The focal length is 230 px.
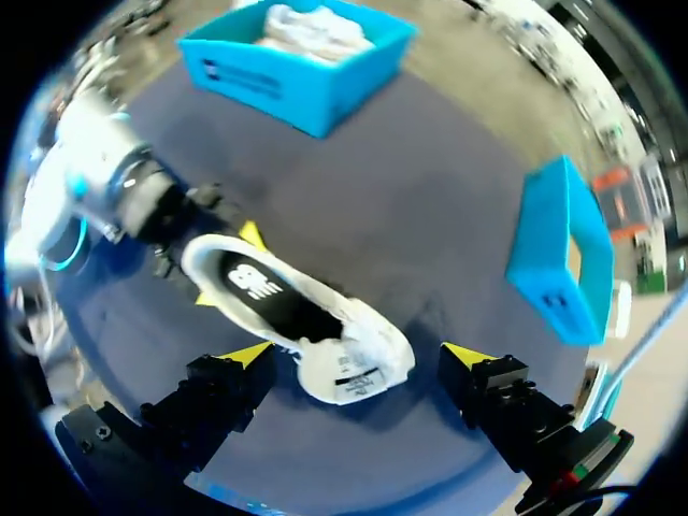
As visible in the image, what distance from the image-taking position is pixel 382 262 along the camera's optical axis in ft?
1.050

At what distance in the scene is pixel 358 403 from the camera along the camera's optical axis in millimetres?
288

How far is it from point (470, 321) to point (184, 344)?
17.87 inches

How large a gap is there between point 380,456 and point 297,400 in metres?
0.182

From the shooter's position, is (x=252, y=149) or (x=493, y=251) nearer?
(x=252, y=149)

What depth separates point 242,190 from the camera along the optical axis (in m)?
0.287

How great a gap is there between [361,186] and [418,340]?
0.246 metres

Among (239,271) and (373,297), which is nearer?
(239,271)

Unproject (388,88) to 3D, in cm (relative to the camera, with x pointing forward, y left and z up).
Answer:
(36.8, -6.2, 37.0)

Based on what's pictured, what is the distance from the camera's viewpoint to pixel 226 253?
233 mm

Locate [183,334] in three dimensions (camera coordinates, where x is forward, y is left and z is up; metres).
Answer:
(0.243, 0.254, -0.102)

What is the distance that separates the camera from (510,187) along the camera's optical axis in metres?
0.408

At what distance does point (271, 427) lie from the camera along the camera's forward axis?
0.833 feet

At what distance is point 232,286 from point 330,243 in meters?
0.141

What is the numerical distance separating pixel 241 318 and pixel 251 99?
14.01 inches

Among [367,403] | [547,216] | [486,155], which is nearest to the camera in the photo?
[367,403]

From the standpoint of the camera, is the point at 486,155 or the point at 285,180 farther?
the point at 486,155

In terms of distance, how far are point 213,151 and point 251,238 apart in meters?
0.197

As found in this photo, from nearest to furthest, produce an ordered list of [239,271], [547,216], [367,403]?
1. [239,271]
2. [367,403]
3. [547,216]

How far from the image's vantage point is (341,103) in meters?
0.280

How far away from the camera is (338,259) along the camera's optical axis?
0.307 metres

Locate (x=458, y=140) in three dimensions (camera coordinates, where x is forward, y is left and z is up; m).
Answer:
(0.388, -0.207, 0.259)

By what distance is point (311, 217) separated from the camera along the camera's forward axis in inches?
12.00
